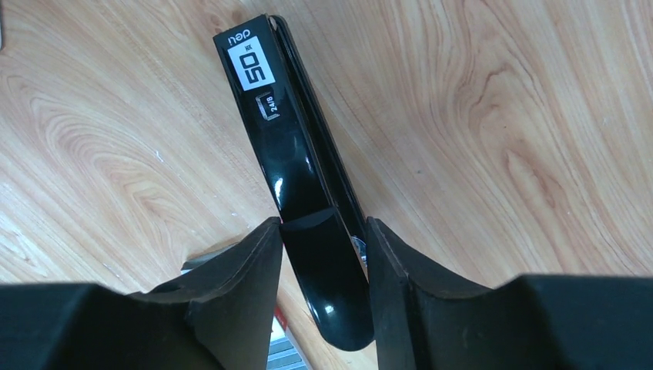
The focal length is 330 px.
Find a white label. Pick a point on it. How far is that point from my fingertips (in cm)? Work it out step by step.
Where the fingertips would meet: pixel (309, 223), depth ≈ 14.9 cm
White label: pixel (248, 59), depth ≈ 12.9 cm
Forward = object depth - fingertip depth = 12.9 - 14.9 = -2.0 cm
Right of the fingertips ≈ -2.3 cm
Down from the fingertips ≈ -6.6 cm
Total distance = √(forward² + right² + down²) = √((-2.0)² + (-2.3)² + (-6.6)²) = 7.3 cm
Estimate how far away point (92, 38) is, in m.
0.160
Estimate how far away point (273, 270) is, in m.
0.128
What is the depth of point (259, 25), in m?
0.128
